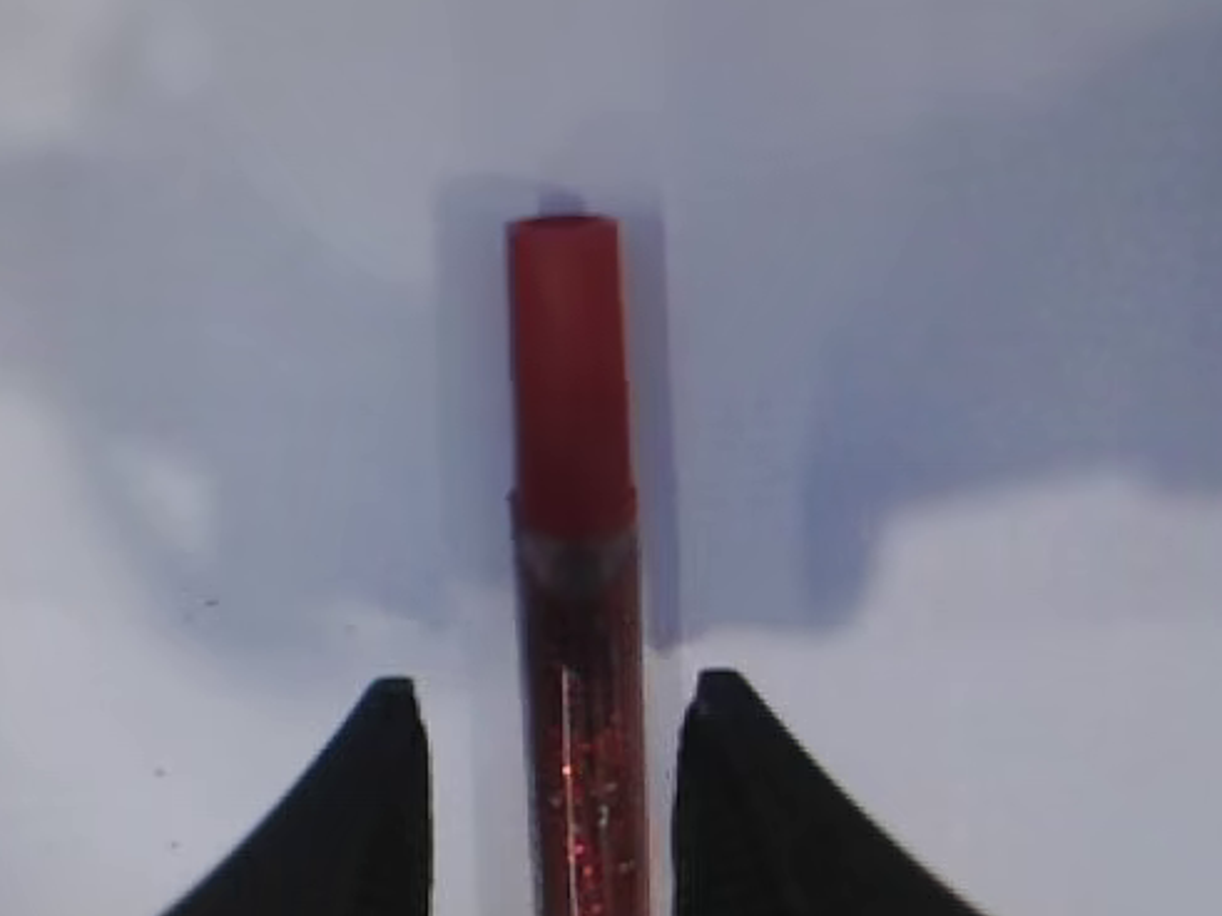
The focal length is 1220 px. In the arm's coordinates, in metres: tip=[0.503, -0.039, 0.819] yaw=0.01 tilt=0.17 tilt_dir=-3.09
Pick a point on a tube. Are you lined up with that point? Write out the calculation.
Tube: at (573, 401)
Spot straight below the gripper: (564, 626)
Gap right in the image ≈ 0.000 m
Gap up in the image ≈ 0.026 m
Image right, in the arm's axes = (cos(yaw), sin(yaw)) = (cos(0.01), sin(0.01)) = (1.000, 0.010)
Image up, in the arm's axes = (-sin(yaw), cos(yaw)) = (-0.010, 1.000)
Move = gap right · image right + gap up · image up = 0.000 · (1.000, 0.010) + 0.026 · (-0.010, 1.000) = (0.000, 0.026) m
Target = tip + move = (0.503, -0.039) + (0.000, 0.026) = (0.503, -0.013) m
Distance to move = √(0.000² + 0.026²) = 0.026 m
Lined up (within 0.02 m)? 0.026 ≥ 0.02, so no
